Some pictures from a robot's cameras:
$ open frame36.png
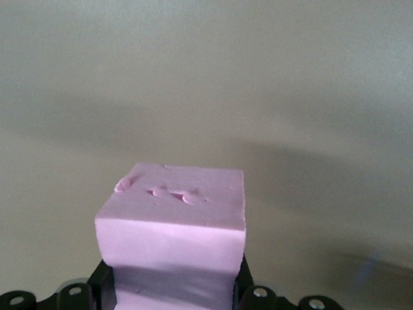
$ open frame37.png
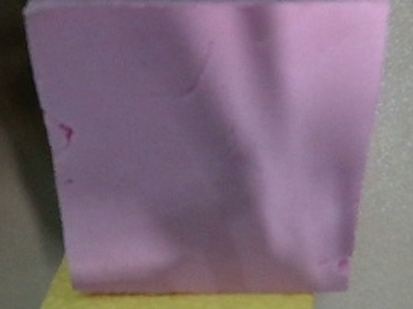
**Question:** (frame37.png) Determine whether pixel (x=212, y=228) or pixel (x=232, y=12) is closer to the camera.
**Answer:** pixel (x=232, y=12)

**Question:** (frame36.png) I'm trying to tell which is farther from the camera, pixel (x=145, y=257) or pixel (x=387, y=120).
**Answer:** pixel (x=387, y=120)

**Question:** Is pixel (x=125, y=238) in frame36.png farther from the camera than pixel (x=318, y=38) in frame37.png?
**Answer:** yes

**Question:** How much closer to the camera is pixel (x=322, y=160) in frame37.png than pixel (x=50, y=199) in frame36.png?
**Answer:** 12.0 inches

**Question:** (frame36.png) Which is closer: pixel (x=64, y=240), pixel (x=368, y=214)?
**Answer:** pixel (x=368, y=214)

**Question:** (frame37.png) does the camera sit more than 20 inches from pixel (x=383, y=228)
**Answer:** no

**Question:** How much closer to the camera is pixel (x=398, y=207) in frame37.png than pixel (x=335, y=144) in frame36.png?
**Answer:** 6.4 inches

